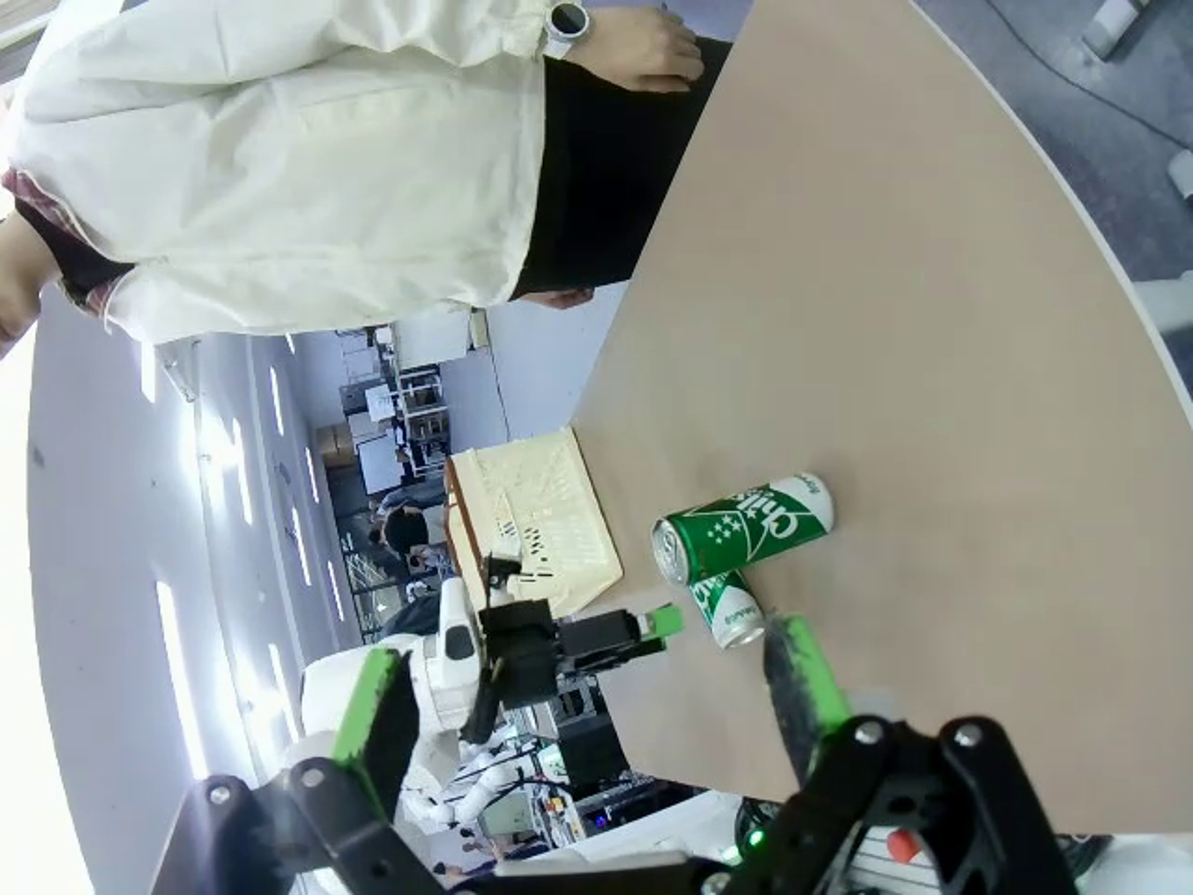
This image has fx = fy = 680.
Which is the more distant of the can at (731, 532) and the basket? the basket
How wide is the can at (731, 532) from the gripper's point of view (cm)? 4.9 cm
